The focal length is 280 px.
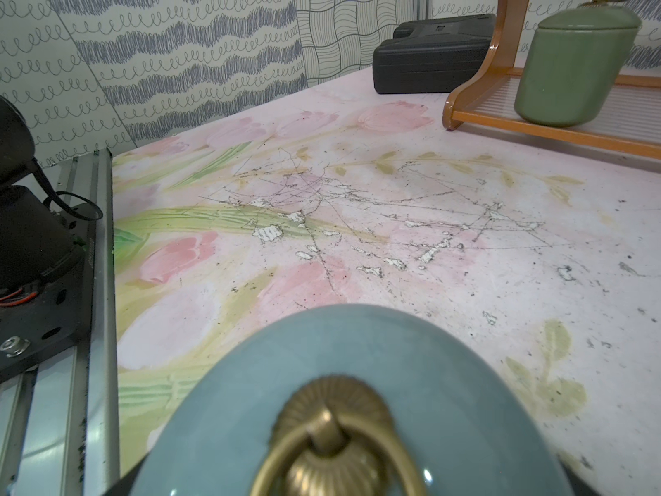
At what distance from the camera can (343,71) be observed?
2.072 feet

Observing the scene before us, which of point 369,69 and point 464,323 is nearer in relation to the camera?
point 464,323

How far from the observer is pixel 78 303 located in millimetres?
213

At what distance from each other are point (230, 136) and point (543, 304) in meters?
0.440

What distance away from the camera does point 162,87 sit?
1.564 ft

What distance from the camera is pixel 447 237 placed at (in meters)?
0.215

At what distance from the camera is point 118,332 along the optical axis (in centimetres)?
20.3

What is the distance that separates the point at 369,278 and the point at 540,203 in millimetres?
160

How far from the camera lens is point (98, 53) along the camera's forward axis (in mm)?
420

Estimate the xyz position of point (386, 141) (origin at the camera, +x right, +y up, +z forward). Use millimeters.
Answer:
(72, 126, 346)

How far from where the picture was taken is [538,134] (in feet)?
0.863

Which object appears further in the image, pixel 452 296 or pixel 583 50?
pixel 583 50

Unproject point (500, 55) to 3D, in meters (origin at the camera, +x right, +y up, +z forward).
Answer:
(0.224, 0.235, 0.349)

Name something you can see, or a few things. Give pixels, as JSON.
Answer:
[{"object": "light blue canister", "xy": [358, 356]}]

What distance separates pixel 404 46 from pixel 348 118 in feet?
0.446

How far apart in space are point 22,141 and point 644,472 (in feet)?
1.298

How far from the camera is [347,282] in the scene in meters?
0.201

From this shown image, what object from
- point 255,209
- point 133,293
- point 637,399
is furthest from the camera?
point 255,209
